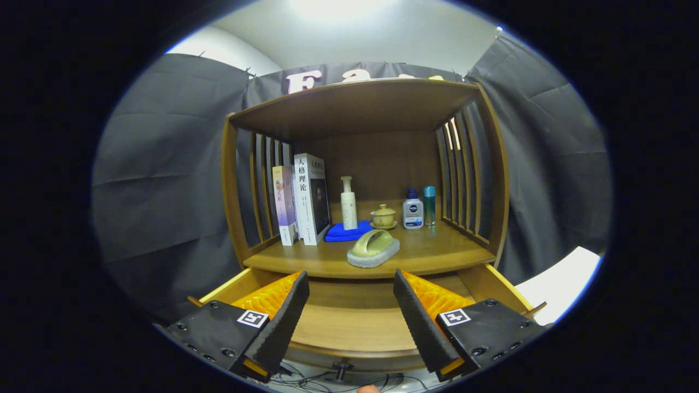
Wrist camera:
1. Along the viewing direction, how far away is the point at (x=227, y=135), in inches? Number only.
11.9
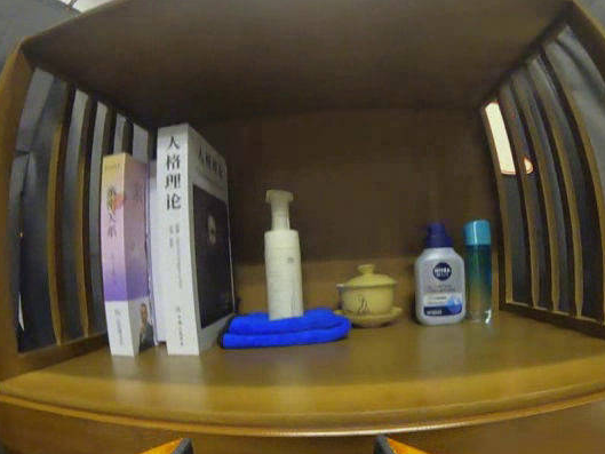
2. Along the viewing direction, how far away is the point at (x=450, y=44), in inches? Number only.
14.6
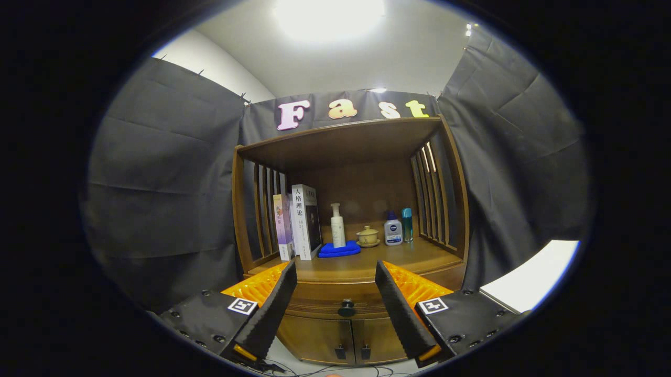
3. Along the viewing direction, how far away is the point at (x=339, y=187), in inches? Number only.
27.8
